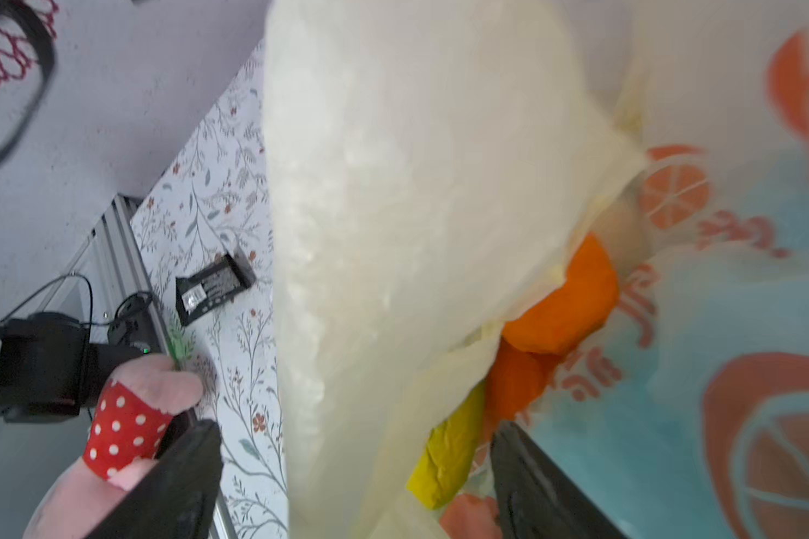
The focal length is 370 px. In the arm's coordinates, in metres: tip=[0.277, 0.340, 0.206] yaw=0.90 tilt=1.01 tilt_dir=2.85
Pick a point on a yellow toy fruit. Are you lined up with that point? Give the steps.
Yellow toy fruit: pixel (451, 453)
Where the gripper would land, going straight down: (440, 431)
Error right in the image ≈ 0.003 m
Error up in the image ≈ -0.008 m
Image right, in the arm's axes = (cos(yaw), sin(yaw)) = (cos(0.90), sin(0.90)) = (0.622, 0.783)
Image up, in the arm's axes = (-sin(yaw), cos(yaw)) = (-0.783, 0.622)
Move = error right · image right + error up · image up = 0.003 · (0.622, 0.783) + (-0.008) · (-0.783, 0.622) = (0.008, -0.003) m
Goal = tip + move = (0.277, 0.340) + (0.008, -0.003) = (0.285, 0.337) m
Distance to move = √(0.008² + (-0.003)²) = 0.009 m
Lined up (within 0.02 m)? 0.009 < 0.02, so yes
